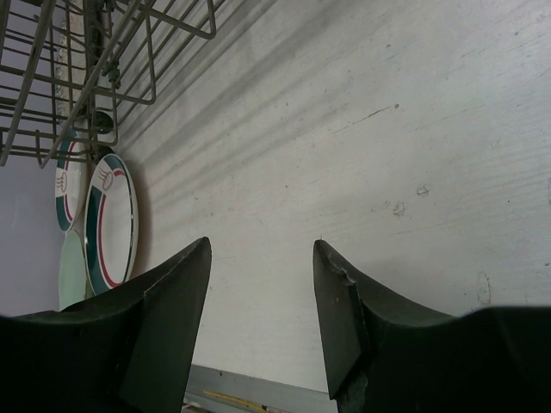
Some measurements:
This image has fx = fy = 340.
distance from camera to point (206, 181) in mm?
313 millimetres
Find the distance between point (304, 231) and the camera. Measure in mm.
222 millimetres
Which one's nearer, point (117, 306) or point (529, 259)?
point (117, 306)
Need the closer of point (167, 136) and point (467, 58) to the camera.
point (467, 58)
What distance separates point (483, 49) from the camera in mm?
148 millimetres
